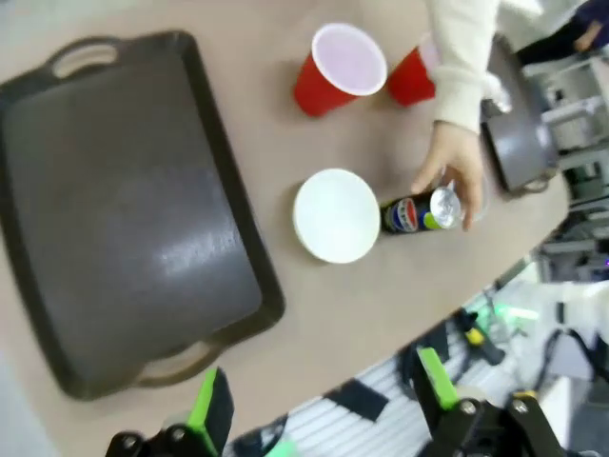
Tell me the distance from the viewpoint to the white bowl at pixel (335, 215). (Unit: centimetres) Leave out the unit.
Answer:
41.1
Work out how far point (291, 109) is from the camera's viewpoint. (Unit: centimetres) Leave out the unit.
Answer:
44.3
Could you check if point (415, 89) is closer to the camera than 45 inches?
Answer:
Yep.
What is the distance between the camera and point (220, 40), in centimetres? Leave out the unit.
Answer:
41.1
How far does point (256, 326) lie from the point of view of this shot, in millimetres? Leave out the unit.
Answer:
385
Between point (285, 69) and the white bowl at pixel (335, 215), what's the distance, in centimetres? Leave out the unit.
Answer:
21.9
